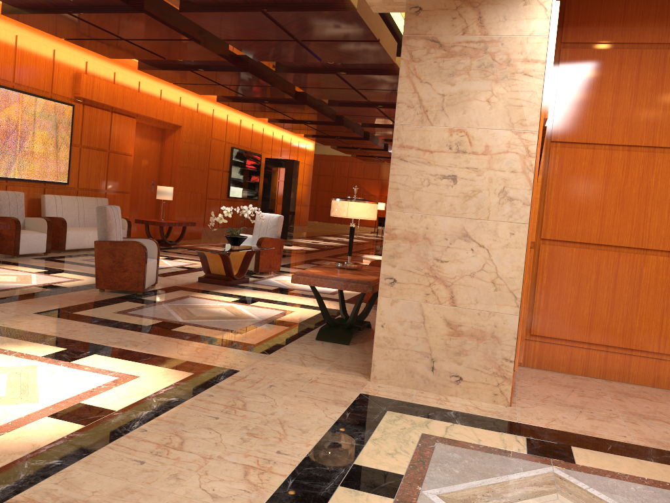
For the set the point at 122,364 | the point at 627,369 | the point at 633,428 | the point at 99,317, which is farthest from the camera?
the point at 99,317

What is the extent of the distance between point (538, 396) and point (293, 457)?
6.89 ft

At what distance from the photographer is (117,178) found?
39.1 ft

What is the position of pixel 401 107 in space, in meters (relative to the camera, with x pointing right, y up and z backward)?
(0.45, 0.82, -3.97)

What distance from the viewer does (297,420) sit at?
3216 millimetres

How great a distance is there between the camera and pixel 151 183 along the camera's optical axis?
1367cm

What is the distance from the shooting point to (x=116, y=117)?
11686mm

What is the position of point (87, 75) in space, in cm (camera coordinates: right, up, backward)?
(-453, 279, -1060)

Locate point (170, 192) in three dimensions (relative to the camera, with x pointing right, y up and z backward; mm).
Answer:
(-3486, 763, -12281)

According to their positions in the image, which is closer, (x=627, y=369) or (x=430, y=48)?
(x=430, y=48)

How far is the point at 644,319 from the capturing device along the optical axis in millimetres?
4561

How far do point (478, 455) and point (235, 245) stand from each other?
561 centimetres

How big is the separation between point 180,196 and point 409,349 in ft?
35.9

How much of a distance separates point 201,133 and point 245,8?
8.38m

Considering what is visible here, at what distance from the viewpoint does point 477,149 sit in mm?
3828

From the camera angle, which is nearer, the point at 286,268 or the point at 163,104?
the point at 286,268

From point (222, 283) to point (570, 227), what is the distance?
464cm

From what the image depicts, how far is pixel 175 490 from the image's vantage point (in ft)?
7.70

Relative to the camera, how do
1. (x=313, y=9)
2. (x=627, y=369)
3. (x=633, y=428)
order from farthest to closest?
(x=313, y=9)
(x=627, y=369)
(x=633, y=428)

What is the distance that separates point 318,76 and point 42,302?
5.63 meters

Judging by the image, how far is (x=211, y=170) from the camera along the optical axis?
15.6 m

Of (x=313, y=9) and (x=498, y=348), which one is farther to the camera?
(x=313, y=9)

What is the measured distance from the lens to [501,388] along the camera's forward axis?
12.5 ft
